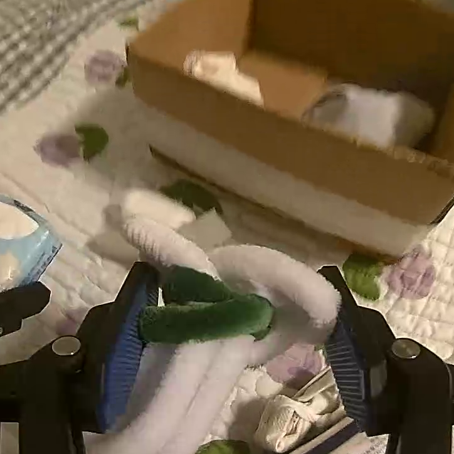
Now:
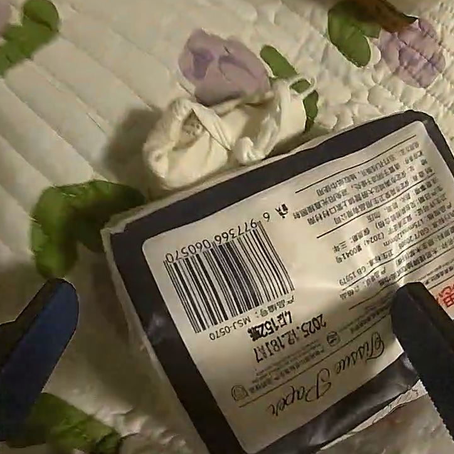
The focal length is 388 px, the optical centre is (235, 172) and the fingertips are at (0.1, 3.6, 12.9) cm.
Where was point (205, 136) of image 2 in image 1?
[301, 421]
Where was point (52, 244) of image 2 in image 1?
out of view
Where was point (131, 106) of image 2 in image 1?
[240, 398]
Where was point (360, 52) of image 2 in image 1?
[372, 291]
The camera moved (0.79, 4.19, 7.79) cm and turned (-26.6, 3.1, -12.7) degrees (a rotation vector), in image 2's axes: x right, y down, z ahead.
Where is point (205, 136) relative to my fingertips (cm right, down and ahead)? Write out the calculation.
In image 1: (301, 421)
Lens distortion: too large to triangulate
Estimated depth: about 11.5 cm
Right of the camera = (x - centre x) * depth / focal length = (205 - 235) * 11.5 / 388 = -0.9 cm
Down from the camera = (y - centre y) * depth / focal length = (136 - 172) * 11.5 / 388 = -1.1 cm
Offset = (right, down, depth) - fingertips = (-0.9, -1.1, 11.5) - (0.1, 3.6, 12.9) = (-1.0, -4.7, -1.4) cm
Between the fingers? no
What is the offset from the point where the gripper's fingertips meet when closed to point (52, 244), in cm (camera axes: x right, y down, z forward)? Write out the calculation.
In image 1: out of view, so can't triangulate
Estimated depth: about 12.7 cm
Right of the camera: about -6.6 cm
Down from the camera: about 2.6 cm
Offset = (right, down, depth) - fingertips = (-6.6, 2.6, 12.7) - (0.1, 3.6, 12.9) = (-6.7, -1.0, -0.2) cm
Between the fingers? no
